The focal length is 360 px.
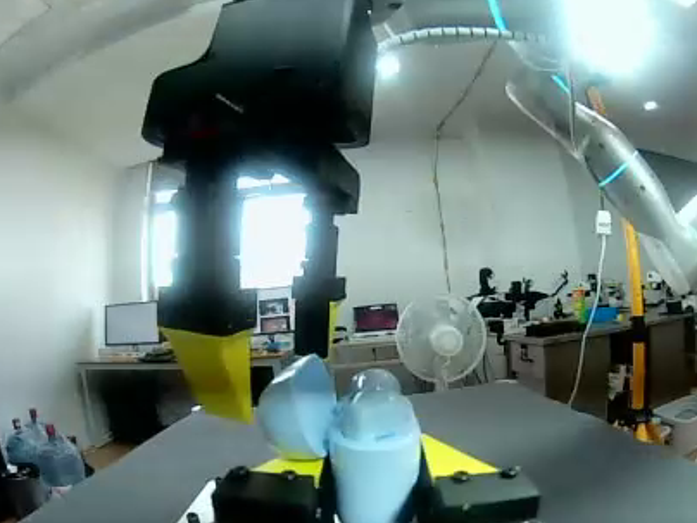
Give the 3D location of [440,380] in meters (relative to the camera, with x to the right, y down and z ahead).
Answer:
(0.321, 0.413, 1.189)

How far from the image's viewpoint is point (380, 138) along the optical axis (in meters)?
2.941

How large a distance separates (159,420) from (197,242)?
3135mm

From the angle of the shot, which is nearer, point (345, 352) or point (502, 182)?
point (345, 352)

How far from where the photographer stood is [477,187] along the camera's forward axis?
282.1 centimetres

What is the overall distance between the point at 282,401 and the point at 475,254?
2.833 meters

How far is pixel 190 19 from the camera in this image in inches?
61.08

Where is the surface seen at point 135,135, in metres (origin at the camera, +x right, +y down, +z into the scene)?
(-1.761, -1.080, 2.508)

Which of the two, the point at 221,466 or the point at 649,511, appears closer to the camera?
the point at 649,511

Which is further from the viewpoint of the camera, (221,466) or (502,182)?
(502,182)

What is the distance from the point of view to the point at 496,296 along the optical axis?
1.771m

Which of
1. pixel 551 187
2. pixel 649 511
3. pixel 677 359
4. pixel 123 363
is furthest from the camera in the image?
pixel 551 187

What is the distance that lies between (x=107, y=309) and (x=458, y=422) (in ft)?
9.858

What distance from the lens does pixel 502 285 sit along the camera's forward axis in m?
2.674

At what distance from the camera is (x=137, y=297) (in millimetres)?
2789

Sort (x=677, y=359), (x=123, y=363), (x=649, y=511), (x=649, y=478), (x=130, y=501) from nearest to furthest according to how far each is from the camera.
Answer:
(x=649, y=511), (x=649, y=478), (x=130, y=501), (x=677, y=359), (x=123, y=363)

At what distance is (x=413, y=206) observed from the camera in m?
2.828

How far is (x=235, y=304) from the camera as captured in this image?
4.32 inches

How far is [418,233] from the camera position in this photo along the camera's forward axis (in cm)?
279.0

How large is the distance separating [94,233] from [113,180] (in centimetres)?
58.7

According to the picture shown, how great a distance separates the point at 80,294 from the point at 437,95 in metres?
3.212

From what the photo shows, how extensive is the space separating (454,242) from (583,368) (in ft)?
4.968

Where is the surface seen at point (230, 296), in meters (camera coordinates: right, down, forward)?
(-0.036, 0.010, 0.107)
